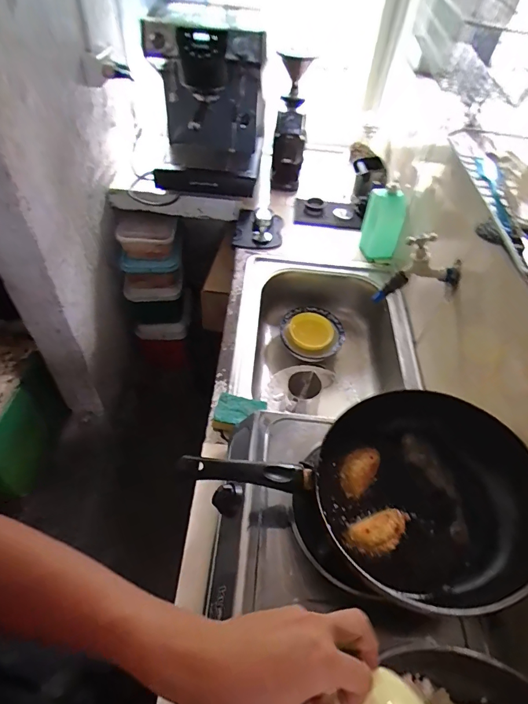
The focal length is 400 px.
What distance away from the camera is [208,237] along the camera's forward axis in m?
1.42

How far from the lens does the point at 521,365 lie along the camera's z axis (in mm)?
601

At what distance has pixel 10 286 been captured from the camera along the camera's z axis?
3.610ft

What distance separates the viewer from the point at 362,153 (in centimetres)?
138.0

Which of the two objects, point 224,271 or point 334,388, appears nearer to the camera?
point 334,388

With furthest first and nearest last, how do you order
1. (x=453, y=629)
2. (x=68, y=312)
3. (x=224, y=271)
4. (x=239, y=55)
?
1. (x=224, y=271)
2. (x=68, y=312)
3. (x=239, y=55)
4. (x=453, y=629)

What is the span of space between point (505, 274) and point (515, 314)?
73 millimetres

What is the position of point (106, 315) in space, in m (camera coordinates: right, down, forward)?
(-0.580, -0.136, 1.479)

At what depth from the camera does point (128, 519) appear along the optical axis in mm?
1451

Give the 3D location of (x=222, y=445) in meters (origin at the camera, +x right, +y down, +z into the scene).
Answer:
(-0.080, 0.177, 0.759)

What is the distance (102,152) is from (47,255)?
0.42 meters

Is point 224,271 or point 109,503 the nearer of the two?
point 224,271

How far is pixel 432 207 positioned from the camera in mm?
1044

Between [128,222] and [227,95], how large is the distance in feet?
1.68

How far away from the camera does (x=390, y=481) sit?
0.62m

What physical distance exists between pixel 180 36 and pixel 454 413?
106.3cm

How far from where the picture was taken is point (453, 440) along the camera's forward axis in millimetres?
580

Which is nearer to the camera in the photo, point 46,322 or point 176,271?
point 46,322

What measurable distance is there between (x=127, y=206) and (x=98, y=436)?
2.839ft

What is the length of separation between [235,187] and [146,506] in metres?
1.16

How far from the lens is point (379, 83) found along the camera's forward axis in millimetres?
1364

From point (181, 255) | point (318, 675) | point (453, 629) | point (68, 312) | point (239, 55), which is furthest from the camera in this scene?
point (181, 255)

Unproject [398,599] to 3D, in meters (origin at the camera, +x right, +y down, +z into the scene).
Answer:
(0.144, 0.265, 0.428)
